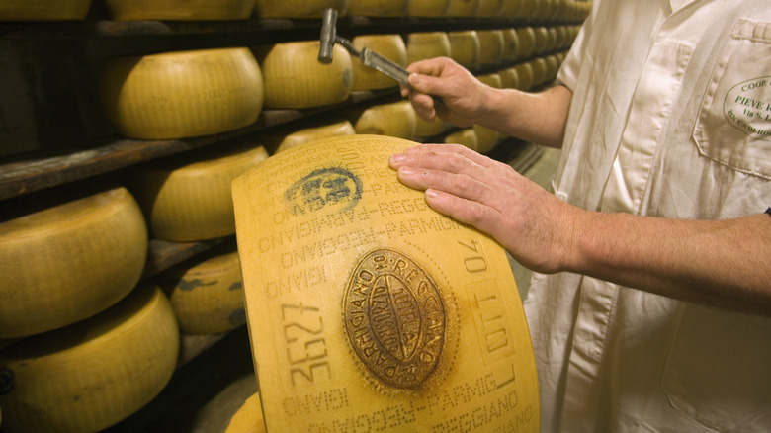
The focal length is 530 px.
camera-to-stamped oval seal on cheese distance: 457 mm
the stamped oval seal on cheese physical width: 87 mm
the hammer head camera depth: 755 mm
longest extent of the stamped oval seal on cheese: 123 mm
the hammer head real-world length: 77 mm
